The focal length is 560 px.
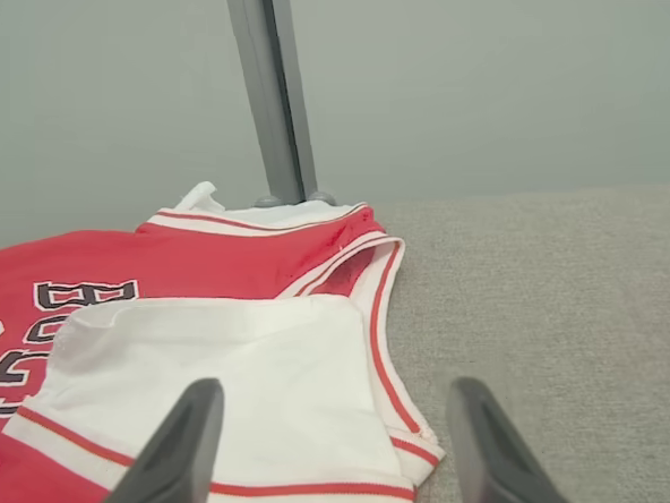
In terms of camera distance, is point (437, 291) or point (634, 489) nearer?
point (634, 489)

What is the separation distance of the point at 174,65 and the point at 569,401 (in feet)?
2.04

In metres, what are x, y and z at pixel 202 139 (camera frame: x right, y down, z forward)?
(-0.171, -0.139, 0.733)

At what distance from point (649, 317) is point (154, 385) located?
22.3 cm

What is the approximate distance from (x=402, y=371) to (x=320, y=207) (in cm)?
20.4

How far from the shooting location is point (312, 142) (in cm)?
71.6

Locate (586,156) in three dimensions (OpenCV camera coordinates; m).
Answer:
(0.296, -0.110, 0.686)

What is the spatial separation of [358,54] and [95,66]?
0.32m

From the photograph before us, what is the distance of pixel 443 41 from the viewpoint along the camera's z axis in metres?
0.65

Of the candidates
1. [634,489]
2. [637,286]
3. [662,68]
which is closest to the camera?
[634,489]

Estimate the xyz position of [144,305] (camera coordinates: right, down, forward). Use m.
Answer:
(-0.082, 0.023, 0.235)

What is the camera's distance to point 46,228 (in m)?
0.81

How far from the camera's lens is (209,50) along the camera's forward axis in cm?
68.2

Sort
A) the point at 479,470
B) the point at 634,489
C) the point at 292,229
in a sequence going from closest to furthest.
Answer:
the point at 479,470 → the point at 634,489 → the point at 292,229

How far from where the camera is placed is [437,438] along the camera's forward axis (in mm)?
199

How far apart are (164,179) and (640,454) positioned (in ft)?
2.26

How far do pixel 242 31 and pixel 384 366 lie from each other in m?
0.54

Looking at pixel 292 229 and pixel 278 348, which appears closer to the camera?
pixel 278 348

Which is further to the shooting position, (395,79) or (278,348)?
(395,79)

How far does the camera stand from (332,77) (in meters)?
0.68

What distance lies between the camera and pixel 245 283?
12.00 inches

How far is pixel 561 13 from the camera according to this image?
2.031 ft

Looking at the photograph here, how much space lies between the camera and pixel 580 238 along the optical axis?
329mm
